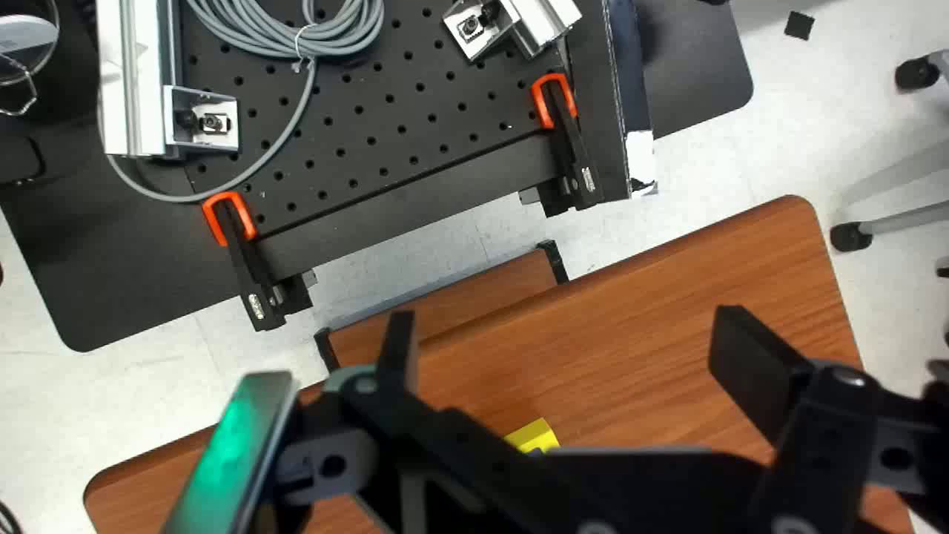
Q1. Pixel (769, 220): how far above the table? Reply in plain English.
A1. Measured up from the table, pixel (769, 220) is at 0.0 cm.

